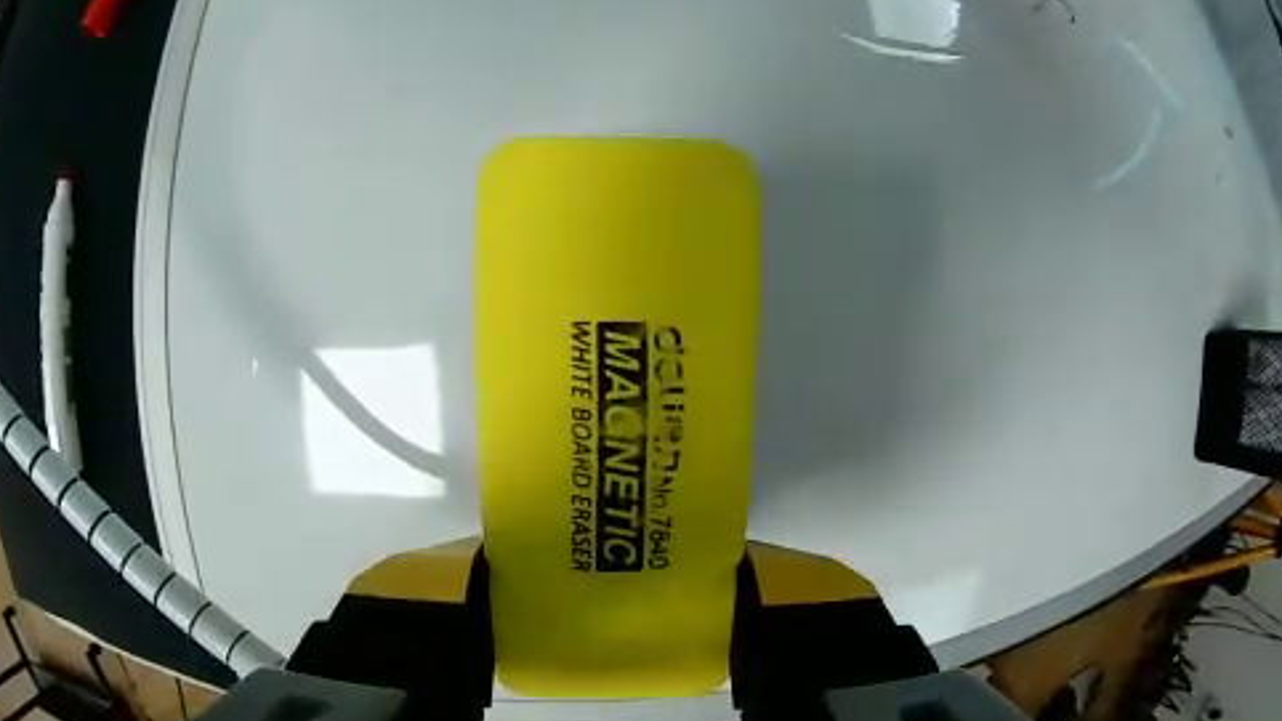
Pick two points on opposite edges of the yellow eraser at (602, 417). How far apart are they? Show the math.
True size ≈ 4.6 cm
Edges: (480, 417), (751, 417)
Apparent size = 751 − 480 = 271 px
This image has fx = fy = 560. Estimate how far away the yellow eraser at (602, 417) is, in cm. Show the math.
Distance = focal length × true size ÷ apparent size = 560 × 4.6 ÷ 271 = 9.5 cm
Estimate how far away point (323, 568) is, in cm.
14.5
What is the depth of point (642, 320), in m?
0.09
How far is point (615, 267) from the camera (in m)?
0.09
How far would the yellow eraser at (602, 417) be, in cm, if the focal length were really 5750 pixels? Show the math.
Distance = focal length × true size ÷ apparent size = 5750 × 4.6 ÷ 271 = 97.6 cm
